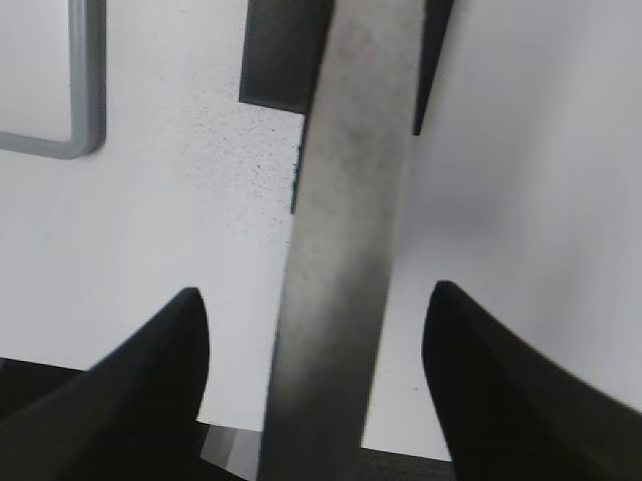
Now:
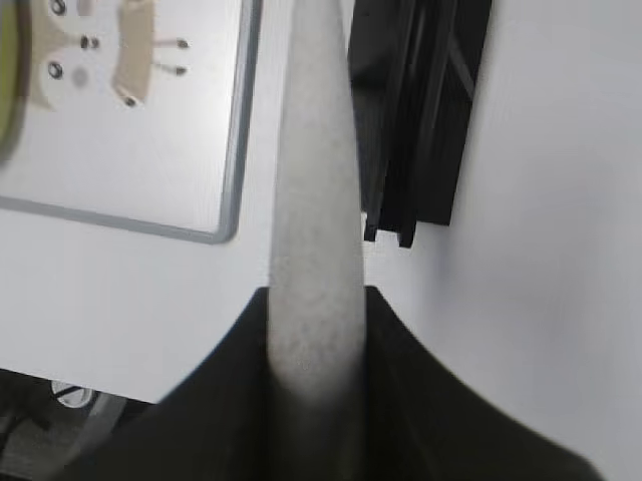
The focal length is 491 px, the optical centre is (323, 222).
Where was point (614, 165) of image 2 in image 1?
out of view
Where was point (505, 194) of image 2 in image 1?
[504, 89]
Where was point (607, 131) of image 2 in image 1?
out of view
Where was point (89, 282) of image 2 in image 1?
out of view
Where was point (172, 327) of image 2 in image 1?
[27, 271]
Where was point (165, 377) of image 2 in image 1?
[29, 332]
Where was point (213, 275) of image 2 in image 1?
[76, 201]
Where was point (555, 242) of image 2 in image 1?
[562, 158]
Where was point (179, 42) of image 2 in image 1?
out of view
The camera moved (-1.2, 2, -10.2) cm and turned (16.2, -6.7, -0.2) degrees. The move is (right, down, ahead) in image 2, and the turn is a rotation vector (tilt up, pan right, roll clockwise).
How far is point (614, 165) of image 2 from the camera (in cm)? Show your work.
Match in image 1: out of view, so can't triangulate
Estimated depth ≈ 29.8 cm
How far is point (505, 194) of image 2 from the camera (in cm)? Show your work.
Match in image 1: (504, 89)
Lens distortion: small
Without the rotation = (504, 89) rotated by (-16.2, 6.7, 0.2) degrees = (565, 229)
Disparity in x = 565 − 505 = 60 px
Pixels from centre = 565 − 323 = 242 px
Depth = (focal length × move right − pixels from centre × move ahead) ÷ disparity = (491 × (-1.2) − 242 × (-10.2)) ÷ 60 = (-589.2 − (-2468.4)) ÷ 60 = 1879.2 ÷ 60 = 31.3 cm
